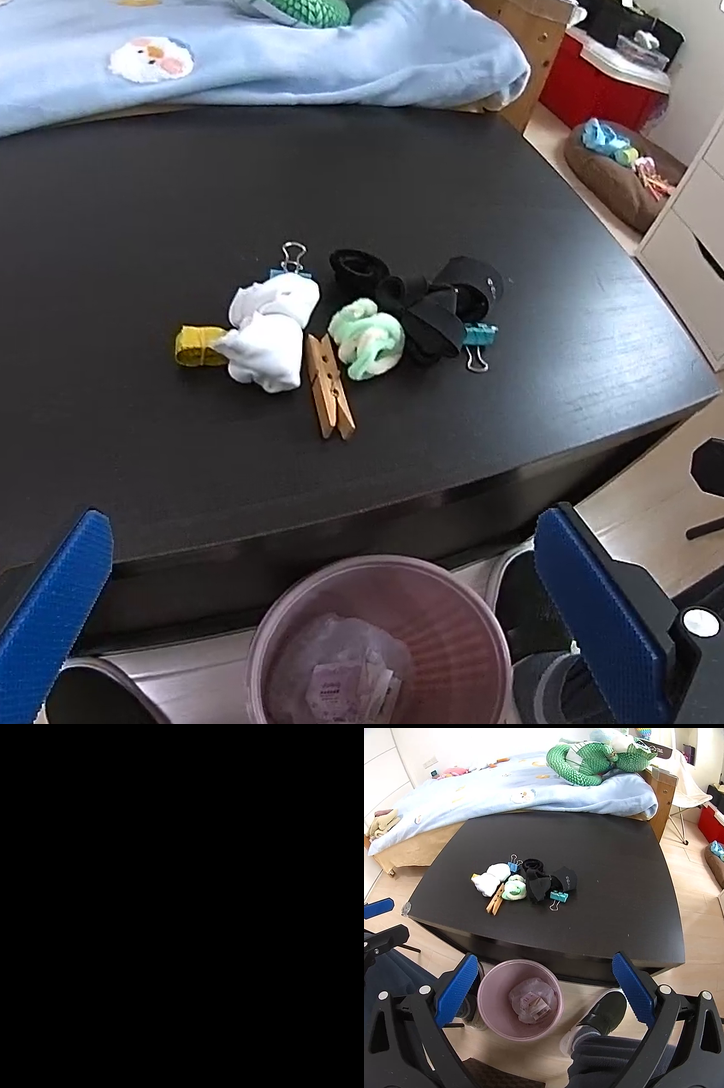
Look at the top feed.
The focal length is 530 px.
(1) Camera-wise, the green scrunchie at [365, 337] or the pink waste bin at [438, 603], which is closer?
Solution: the green scrunchie
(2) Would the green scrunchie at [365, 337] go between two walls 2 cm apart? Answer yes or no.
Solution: no
